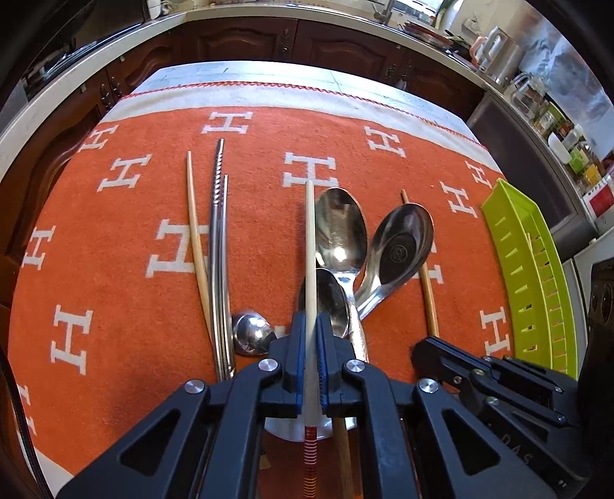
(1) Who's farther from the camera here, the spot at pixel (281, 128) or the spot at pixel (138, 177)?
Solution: My answer is the spot at pixel (281, 128).
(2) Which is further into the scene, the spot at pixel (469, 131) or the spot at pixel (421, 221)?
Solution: I think the spot at pixel (469, 131).
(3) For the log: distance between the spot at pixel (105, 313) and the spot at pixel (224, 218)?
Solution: The distance is about 10.6 cm.
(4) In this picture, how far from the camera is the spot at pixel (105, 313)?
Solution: Close to 11.0 cm.
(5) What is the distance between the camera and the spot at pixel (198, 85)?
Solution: The camera is 23.8 cm from the spot at pixel (198, 85).
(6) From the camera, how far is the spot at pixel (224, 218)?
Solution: The spot at pixel (224, 218) sits about 15.0 cm away.
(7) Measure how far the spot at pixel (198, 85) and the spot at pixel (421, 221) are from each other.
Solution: It comes to 33.1 cm.
